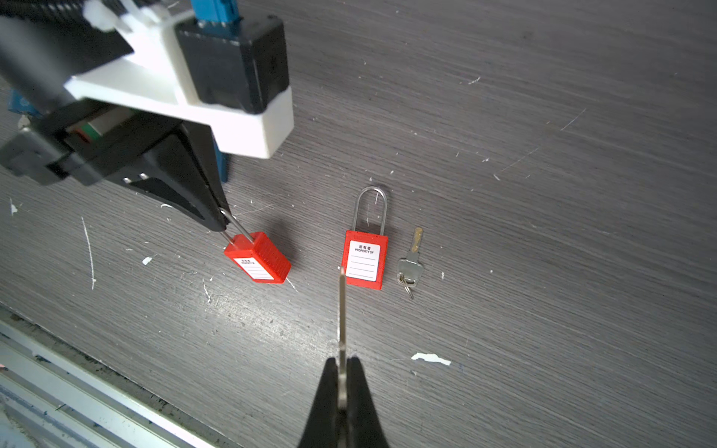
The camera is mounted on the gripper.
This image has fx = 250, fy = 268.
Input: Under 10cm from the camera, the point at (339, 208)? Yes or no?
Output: No.
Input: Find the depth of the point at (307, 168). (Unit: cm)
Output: 25.7cm.
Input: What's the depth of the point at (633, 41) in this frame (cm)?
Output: 22.5cm.
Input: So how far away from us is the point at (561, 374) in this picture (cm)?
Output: 21.7cm.
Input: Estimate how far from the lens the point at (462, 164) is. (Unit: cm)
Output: 23.8cm.
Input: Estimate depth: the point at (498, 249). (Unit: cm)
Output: 22.9cm.
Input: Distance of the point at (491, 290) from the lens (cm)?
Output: 22.8cm.
